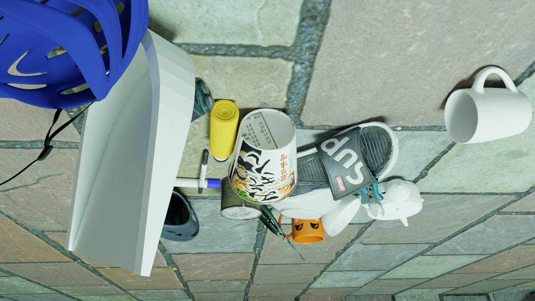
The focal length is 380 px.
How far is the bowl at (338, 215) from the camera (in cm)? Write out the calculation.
Opposite edges: (324, 229), (360, 199)
True size across the view ≈ 11.4 cm
Size in the image = √((360 − 324)² + (229 − 199)²) = 47 px
Depth = focal length × true size / size in the image = 380 × 11.4 / 47 = 92.2 cm
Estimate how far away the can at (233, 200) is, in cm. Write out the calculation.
Opposite edges: (221, 181), (260, 215)
True size across the view ≈ 11.4 cm
Size in the image = √((260 − 221)² + (215 − 181)²) = 52 px
Depth = focal length × true size / size in the image = 380 × 11.4 / 52 = 83.3 cm
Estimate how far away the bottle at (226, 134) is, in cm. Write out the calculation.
Opposite edges: (225, 99), (220, 162)
True size across the view ≈ 10.4 cm
Size in the image = √((225 − 220)² + (162 − 99)²) = 63 px
Depth = focal length × true size / size in the image = 380 × 10.4 / 63 = 62.7 cm
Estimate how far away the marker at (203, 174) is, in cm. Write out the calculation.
Opposite edges: (206, 149), (199, 194)
True size across the view ≈ 9.2 cm
Size in the image = √((206 − 199)² + (194 − 149)²) = 46 px
Depth = focal length × true size / size in the image = 380 × 9.2 / 46 = 76.0 cm
